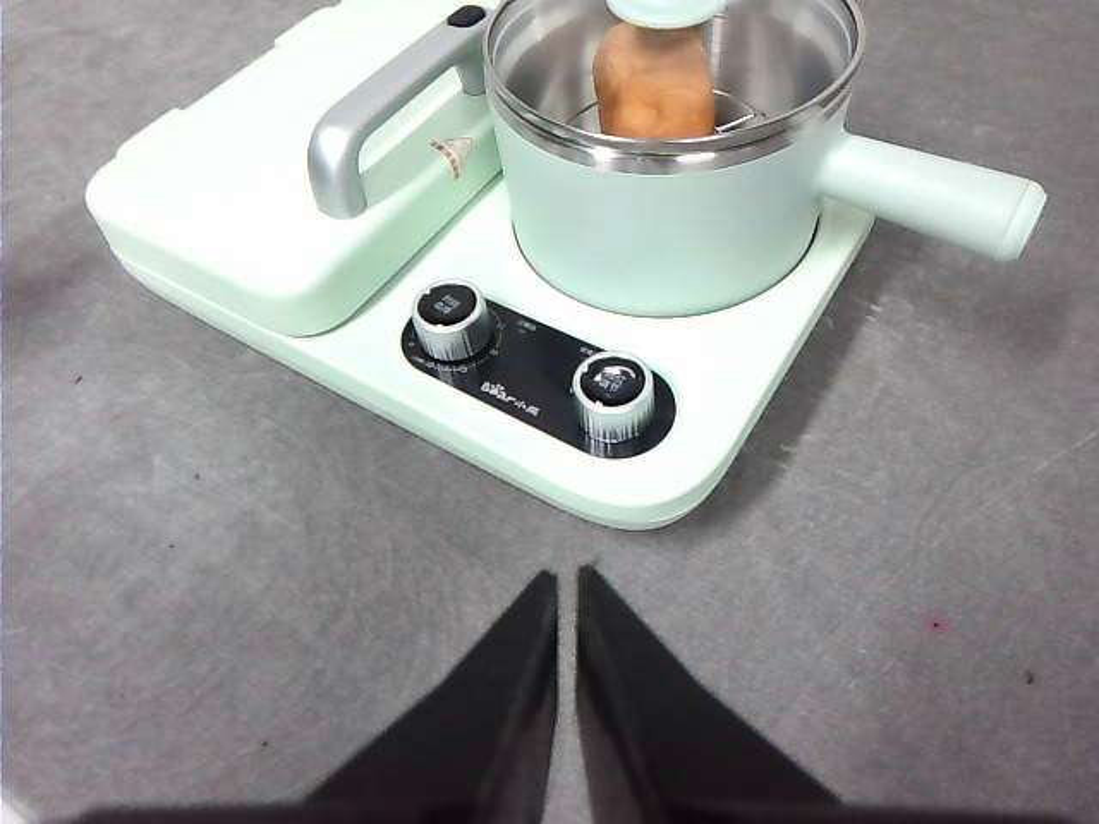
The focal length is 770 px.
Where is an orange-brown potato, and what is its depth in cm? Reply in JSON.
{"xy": [655, 81], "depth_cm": 32.4}
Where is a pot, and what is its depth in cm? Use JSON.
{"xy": [680, 205], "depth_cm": 30.2}
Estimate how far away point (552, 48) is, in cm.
35.7
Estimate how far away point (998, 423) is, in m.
0.373
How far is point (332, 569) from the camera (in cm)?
35.4
